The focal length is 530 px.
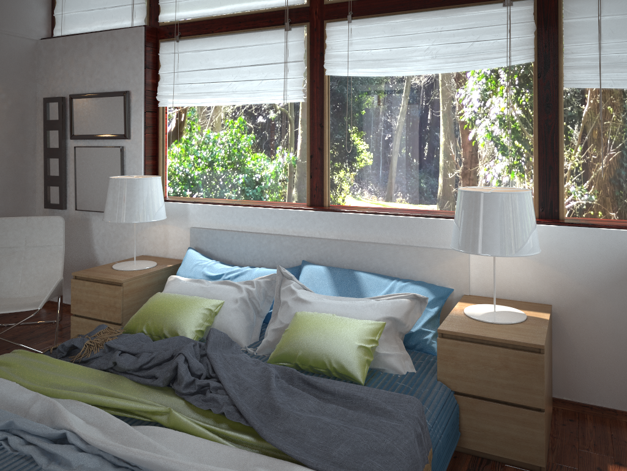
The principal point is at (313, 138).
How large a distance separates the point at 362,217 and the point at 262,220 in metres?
0.69

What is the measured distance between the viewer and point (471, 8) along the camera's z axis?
3.00 m

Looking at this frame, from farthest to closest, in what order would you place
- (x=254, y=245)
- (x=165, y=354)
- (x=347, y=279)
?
1. (x=254, y=245)
2. (x=347, y=279)
3. (x=165, y=354)

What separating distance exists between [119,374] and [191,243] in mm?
1499

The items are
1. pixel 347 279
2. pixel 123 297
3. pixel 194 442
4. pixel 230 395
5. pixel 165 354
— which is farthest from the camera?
pixel 123 297

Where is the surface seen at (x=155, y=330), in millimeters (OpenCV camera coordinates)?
(-800, 969, 2702)

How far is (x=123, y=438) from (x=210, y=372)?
1.23ft

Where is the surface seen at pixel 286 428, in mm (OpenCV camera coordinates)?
(-83, 902, 1665)

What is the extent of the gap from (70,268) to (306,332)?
265 centimetres

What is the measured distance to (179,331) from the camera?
2.65m

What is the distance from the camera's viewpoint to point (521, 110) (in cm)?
289

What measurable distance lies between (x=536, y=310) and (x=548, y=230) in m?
0.40

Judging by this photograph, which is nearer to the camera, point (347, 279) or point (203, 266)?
point (347, 279)

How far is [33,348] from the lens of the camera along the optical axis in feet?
11.3

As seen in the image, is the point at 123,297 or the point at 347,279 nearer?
the point at 347,279

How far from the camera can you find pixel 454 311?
8.39 ft

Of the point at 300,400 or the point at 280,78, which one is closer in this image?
the point at 300,400

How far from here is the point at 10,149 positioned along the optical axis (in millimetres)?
4251

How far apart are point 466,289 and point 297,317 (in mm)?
941

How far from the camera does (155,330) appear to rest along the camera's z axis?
8.86ft

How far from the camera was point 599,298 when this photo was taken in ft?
8.51

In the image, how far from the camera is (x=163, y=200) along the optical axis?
139 inches

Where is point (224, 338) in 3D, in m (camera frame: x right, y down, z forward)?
(-0.37, 0.84, 2.25)
